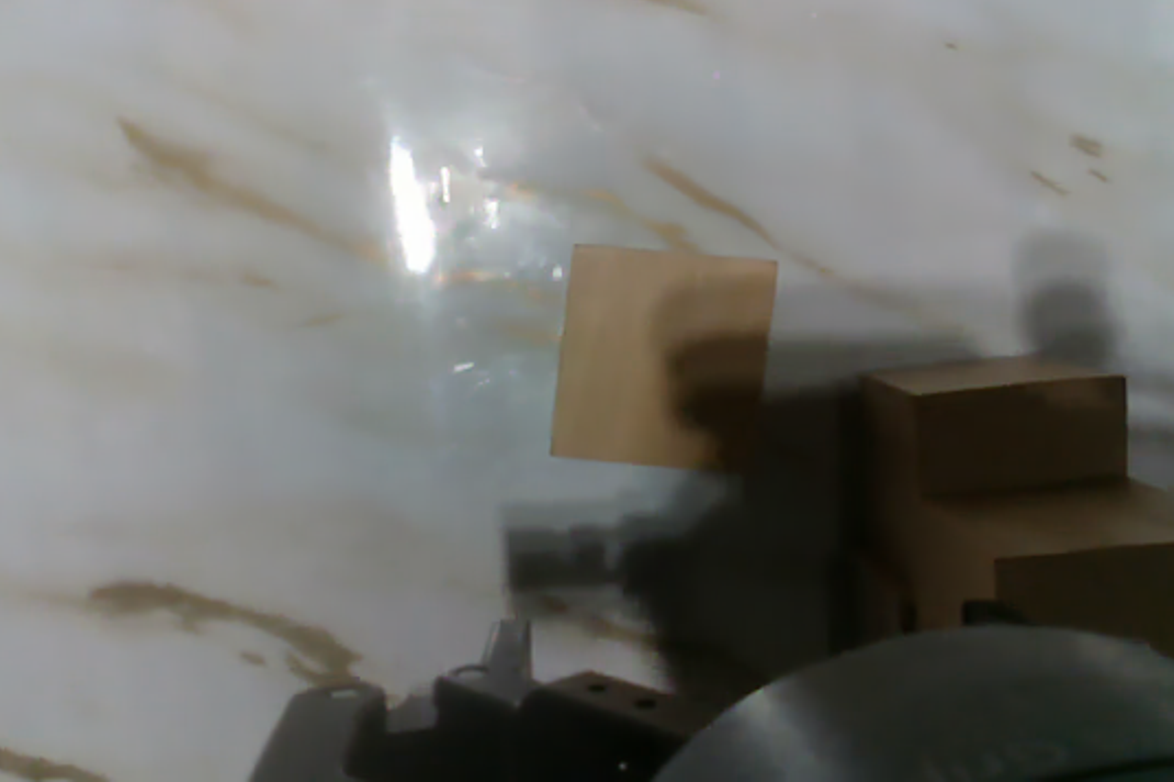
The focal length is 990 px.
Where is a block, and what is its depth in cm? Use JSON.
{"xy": [663, 365], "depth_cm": 27.4}
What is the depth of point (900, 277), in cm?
32.9
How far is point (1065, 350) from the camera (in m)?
0.332
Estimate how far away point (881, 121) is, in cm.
32.3
